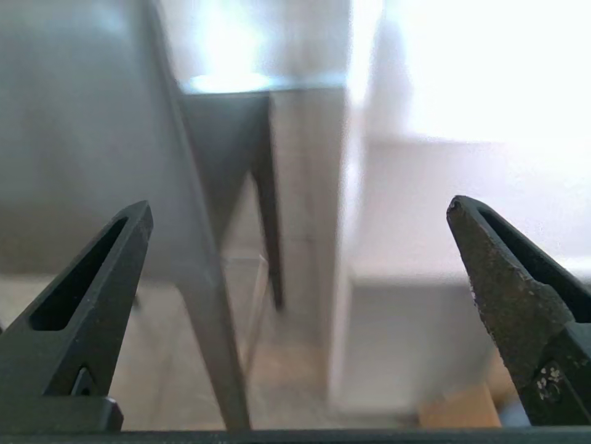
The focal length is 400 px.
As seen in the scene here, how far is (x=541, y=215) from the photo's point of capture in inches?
20.80

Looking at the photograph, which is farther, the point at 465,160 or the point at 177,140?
the point at 465,160

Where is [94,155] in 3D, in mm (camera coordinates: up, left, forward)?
(49, 147, 280)

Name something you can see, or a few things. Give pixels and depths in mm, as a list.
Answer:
- stool leg (210, 320): 409 mm

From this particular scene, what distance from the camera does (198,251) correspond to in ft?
1.144

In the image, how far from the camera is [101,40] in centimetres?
23.4

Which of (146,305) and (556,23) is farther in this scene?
(146,305)

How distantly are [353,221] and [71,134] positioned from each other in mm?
273

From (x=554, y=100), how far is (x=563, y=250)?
0.318 metres

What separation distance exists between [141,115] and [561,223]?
51.2 cm

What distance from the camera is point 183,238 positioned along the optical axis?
0.333m

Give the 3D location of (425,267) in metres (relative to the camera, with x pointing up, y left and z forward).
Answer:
(-0.052, -0.146, 0.459)

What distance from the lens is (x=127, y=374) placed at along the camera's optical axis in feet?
2.753

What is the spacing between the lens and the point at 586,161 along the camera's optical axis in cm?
62.2

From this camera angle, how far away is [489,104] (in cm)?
67.3

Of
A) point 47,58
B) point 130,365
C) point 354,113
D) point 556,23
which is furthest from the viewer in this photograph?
point 130,365

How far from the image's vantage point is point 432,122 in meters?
0.691

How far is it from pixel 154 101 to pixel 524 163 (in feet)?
1.868
